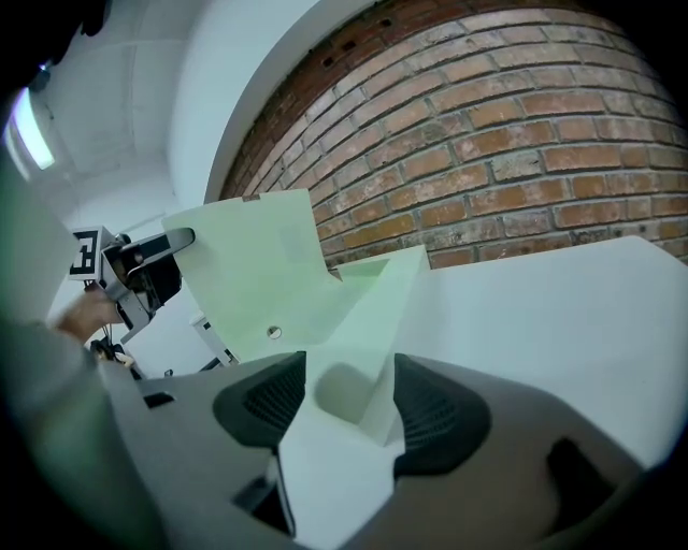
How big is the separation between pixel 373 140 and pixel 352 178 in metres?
0.118

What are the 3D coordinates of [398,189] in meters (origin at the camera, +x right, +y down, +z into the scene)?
(0.127, -0.213, 0.364)

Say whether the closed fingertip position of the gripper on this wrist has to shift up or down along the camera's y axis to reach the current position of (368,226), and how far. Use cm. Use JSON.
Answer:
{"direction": "up", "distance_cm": 19.8}

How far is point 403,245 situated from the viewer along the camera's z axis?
0.426 metres

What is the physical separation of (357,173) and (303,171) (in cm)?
21.0

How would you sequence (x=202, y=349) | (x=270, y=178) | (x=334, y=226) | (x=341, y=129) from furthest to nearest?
(x=202, y=349), (x=270, y=178), (x=334, y=226), (x=341, y=129)

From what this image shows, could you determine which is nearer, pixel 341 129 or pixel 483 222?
pixel 483 222

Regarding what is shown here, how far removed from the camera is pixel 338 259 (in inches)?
23.06

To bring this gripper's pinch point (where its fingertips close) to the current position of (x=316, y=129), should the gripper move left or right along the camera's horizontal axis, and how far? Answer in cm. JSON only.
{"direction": "left", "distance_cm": 8.4}

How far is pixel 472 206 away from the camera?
289 mm

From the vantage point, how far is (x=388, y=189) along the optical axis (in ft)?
1.236

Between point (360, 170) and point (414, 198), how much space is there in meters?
0.162

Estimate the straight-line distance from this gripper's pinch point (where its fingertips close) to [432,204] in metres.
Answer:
0.381

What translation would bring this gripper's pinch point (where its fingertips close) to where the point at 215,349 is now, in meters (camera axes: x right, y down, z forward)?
(-1.189, 0.625, 1.061)

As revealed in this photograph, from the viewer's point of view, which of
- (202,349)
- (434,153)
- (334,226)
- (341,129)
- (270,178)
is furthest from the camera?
(202,349)

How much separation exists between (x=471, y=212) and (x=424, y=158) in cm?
16.0

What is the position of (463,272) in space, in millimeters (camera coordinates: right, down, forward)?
(231, -6, 279)

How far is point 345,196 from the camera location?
451mm

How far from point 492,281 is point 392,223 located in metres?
0.274

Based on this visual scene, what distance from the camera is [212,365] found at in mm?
1740

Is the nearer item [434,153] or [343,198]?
[434,153]

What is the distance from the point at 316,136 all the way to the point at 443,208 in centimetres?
41.9

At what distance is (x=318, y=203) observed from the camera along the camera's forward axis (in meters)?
0.516

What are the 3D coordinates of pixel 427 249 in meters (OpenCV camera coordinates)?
(0.210, -0.067, 0.395)

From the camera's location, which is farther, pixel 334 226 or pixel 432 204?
pixel 334 226

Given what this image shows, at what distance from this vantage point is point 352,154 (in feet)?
1.240

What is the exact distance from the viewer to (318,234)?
0.583 meters
